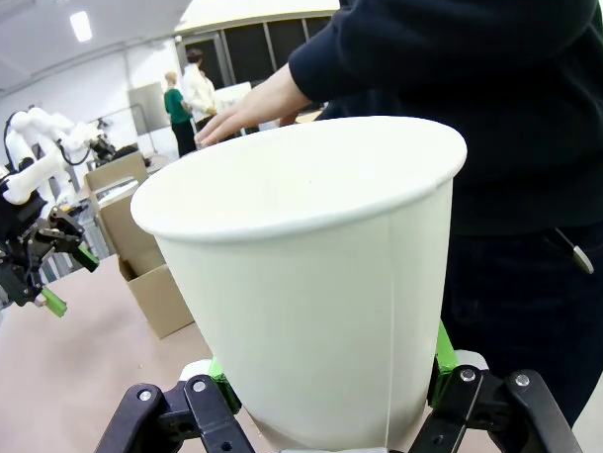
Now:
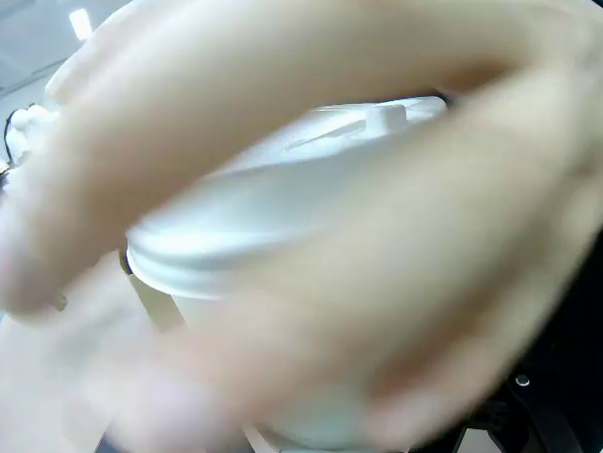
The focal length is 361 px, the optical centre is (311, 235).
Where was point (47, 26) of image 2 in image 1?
[48, 28]
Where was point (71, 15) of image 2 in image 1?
[72, 17]
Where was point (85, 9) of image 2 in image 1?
[86, 11]
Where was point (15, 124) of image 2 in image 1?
[15, 125]
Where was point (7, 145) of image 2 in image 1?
[6, 148]
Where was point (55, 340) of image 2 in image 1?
[55, 346]
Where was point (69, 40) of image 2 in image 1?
[68, 42]
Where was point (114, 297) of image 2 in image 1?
[113, 302]
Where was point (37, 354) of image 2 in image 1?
[36, 359]
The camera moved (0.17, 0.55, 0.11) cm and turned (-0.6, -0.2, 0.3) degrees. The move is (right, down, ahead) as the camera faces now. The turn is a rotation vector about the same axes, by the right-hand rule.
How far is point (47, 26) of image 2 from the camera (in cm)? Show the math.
Match in image 1: (48, 28)
Lens distortion: too large to triangulate
Depth by eye ≈ 284.7 cm
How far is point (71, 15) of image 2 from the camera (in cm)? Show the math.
Match in image 1: (72, 17)
Lens distortion: too large to triangulate
Depth by eye ≈ 290.6 cm
